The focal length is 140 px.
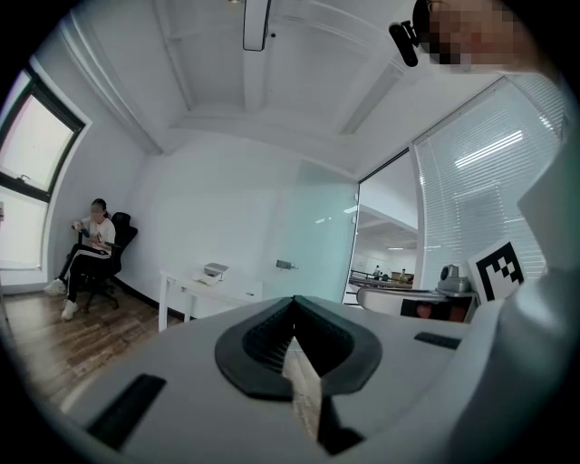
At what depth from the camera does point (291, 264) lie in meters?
1.46

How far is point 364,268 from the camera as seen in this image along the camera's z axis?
12.036 ft

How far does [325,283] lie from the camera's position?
4.987 ft

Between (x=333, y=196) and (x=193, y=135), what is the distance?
2.16 metres

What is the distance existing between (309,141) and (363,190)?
114.1 cm

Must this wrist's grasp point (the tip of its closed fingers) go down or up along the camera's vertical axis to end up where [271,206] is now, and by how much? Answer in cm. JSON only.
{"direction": "up", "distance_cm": 34.9}

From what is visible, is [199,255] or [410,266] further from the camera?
[410,266]

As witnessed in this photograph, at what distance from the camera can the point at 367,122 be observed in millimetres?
1678

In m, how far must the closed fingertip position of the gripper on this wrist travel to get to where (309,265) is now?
1.46

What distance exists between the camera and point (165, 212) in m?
1.32

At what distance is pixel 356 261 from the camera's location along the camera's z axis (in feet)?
11.97

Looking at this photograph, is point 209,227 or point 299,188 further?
point 299,188

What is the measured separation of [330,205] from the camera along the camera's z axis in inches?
64.41

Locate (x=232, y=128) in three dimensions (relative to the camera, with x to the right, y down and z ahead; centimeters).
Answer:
(-86.0, -151.3, 162.8)

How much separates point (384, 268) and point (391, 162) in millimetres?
3754

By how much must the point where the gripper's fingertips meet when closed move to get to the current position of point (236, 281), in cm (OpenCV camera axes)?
(-52.4, 41.3, 107.7)

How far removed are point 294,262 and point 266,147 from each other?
4.976ft

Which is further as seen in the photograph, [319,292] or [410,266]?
[410,266]

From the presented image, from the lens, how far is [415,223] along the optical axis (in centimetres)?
221.3

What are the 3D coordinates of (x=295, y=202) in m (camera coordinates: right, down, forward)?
(0.053, -0.342, 1.582)

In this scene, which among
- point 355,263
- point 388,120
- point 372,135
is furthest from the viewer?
point 355,263

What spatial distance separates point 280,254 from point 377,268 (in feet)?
12.15

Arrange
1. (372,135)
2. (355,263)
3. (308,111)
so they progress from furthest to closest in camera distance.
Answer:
(355,263) > (308,111) > (372,135)

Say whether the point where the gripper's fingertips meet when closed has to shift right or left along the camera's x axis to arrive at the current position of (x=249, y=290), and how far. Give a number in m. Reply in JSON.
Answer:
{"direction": "left", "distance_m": 0.357}

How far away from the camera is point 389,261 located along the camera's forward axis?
12.754 ft

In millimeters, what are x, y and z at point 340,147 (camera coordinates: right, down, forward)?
(814, -1407, 1998)

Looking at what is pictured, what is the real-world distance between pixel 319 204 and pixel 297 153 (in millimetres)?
769
